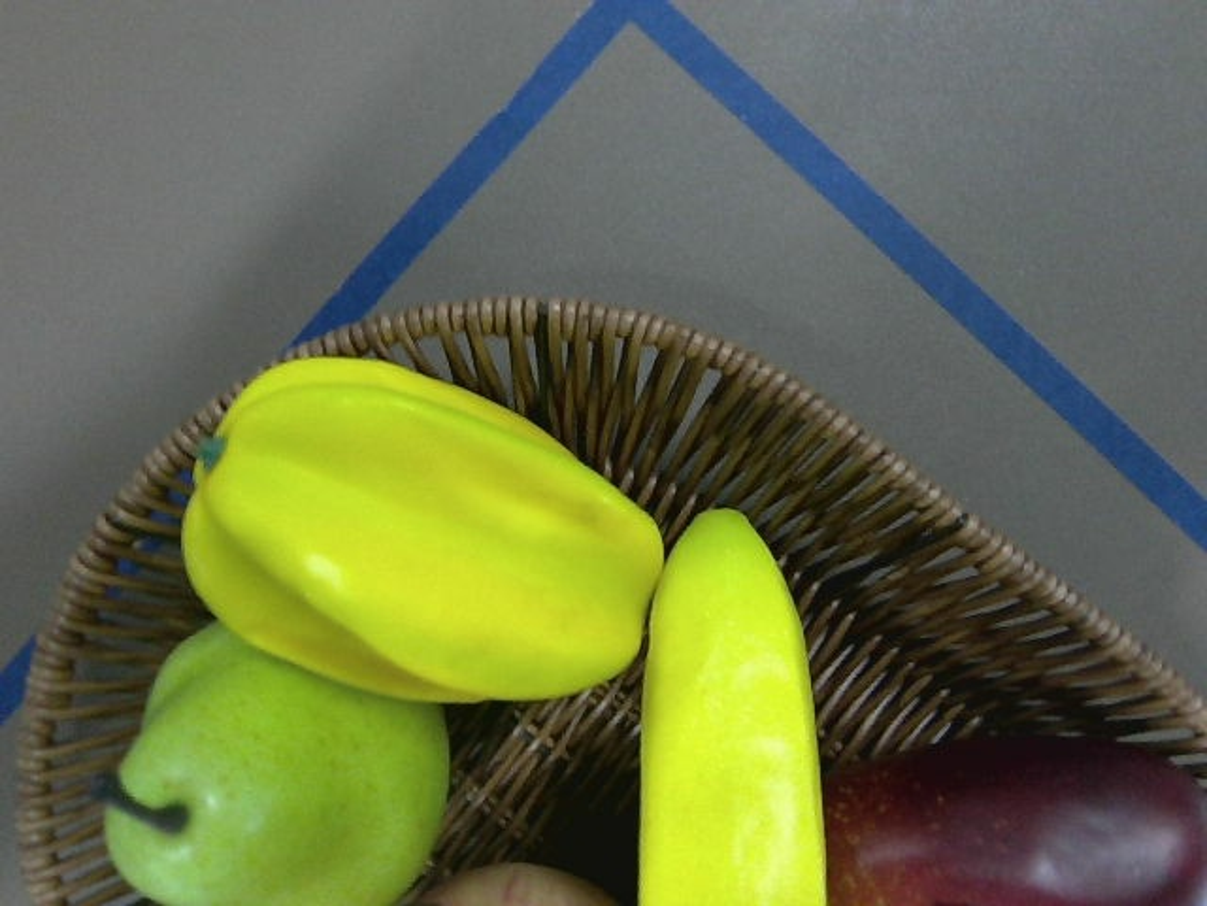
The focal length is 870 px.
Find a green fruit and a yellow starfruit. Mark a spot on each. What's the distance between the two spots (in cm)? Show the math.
Green fruit: pixel (304, 782), depth ≈ 16.5 cm
Yellow starfruit: pixel (391, 533), depth ≈ 15.9 cm
Difference in the image plane ≈ 5.1 cm
Depth difference = 16.5 − 15.9 = 0.6 cm
Straight-line distance = √(difference in the image plane² + depth difference²) = √(5.1² + 0.6²) = 5.1 cm
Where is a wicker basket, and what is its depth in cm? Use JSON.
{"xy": [940, 633], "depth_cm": 22.1}
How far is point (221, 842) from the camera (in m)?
0.15
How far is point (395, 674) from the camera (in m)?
0.17
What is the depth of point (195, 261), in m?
0.23
